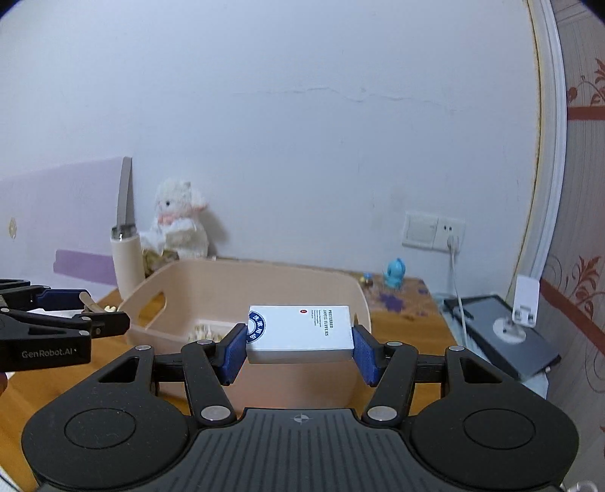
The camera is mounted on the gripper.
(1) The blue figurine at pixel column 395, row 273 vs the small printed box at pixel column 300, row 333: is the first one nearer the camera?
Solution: No.
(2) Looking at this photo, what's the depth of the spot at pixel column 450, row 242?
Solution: 68.2cm, roughly.
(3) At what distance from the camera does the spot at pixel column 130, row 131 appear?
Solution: 65.0cm, roughly.
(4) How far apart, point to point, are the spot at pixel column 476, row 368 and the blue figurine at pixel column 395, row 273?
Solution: I get 59.9cm.
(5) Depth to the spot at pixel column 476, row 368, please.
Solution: It's 7.4cm away.
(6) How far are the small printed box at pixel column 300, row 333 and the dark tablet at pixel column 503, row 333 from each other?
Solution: Around 64.3cm.
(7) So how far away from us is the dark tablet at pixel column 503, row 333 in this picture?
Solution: Depth: 53.5cm.
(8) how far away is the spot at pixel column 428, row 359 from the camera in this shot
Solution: Around 8.7cm.
